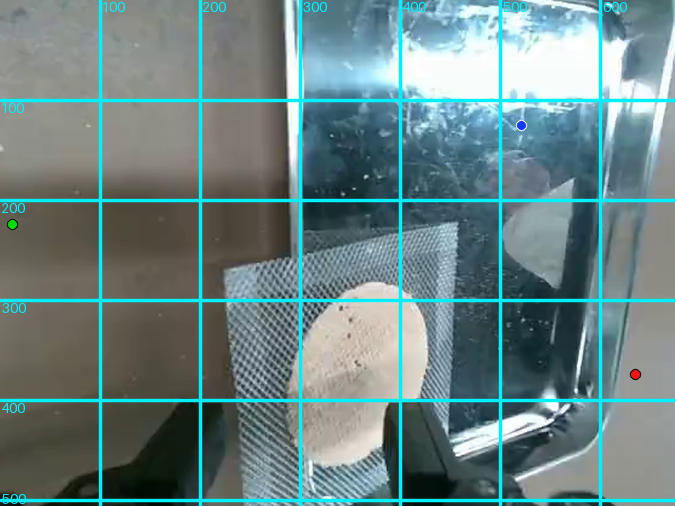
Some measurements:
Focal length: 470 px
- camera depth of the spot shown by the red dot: 32 cm
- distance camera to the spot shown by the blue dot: 23 cm
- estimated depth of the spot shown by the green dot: 15 cm
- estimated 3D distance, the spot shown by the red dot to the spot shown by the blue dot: 21 cm
